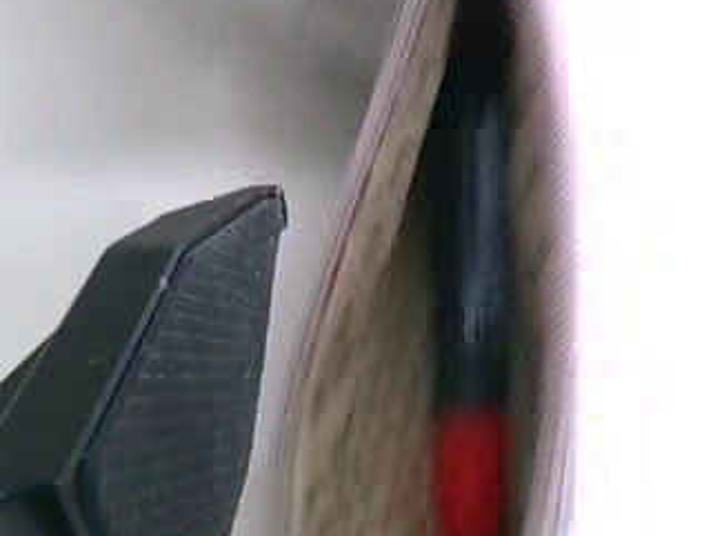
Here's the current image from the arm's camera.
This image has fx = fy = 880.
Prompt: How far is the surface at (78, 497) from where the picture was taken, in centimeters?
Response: It's roughly 6.3 centimeters from the lens.

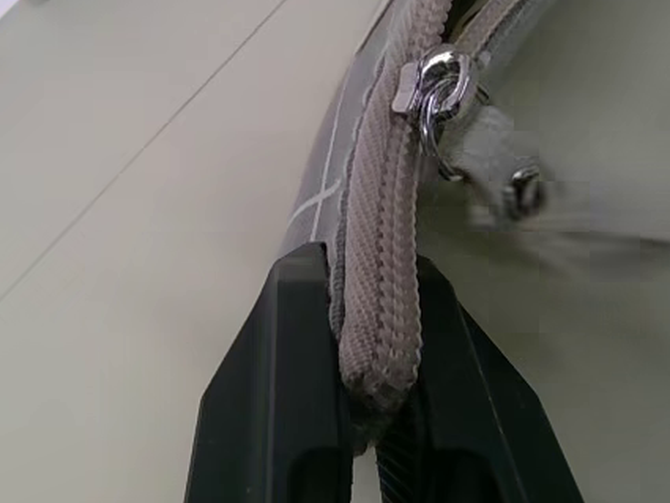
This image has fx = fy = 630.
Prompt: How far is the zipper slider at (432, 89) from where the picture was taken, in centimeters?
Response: It's roughly 7.4 centimeters from the lens.

